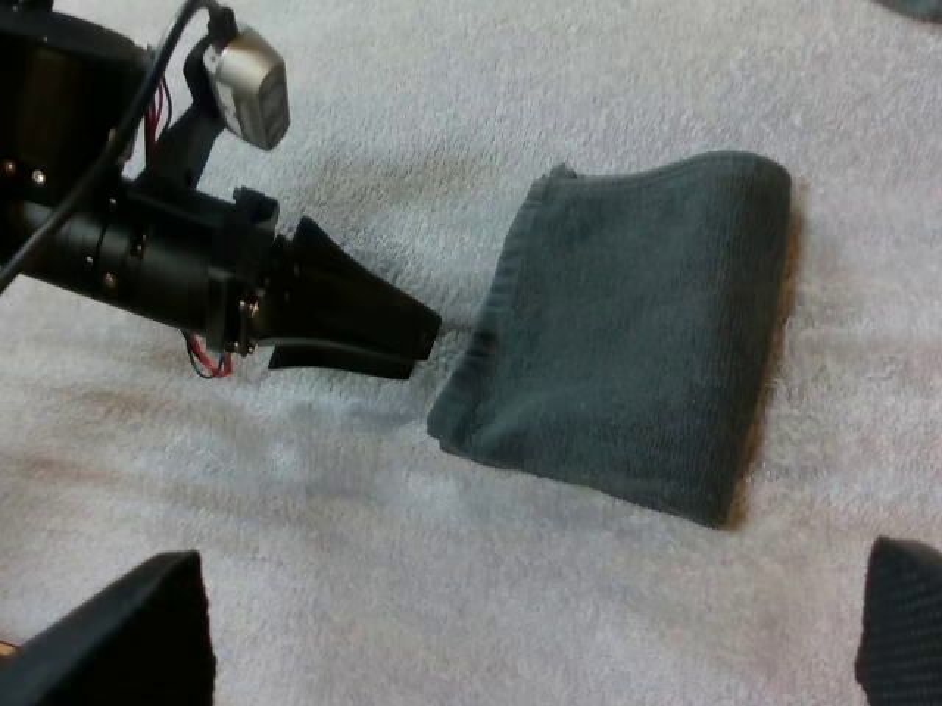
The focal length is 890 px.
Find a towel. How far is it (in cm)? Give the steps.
Location: (610, 375)
Edges: (574, 482), (661, 167)
Apparent size = √((661 − 574)² + (482 − 167)²) = 327 px
Physical size ≈ 14.5 cm
Distance = focal length × physical size / apparent size = 890 × 14.5 / 327 = 39.5 cm
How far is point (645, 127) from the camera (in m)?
0.417
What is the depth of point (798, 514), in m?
0.330
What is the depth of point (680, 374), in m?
0.351
